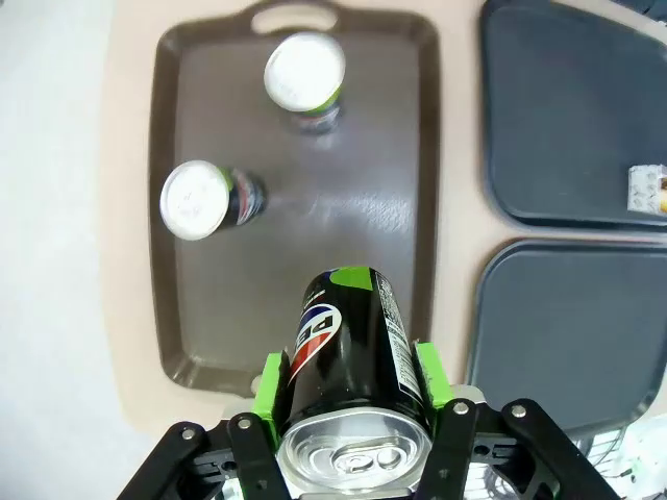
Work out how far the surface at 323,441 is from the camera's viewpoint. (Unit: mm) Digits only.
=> 108
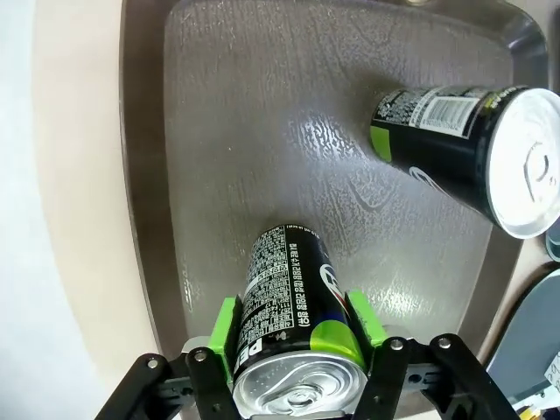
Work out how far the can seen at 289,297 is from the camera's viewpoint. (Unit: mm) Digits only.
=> 122
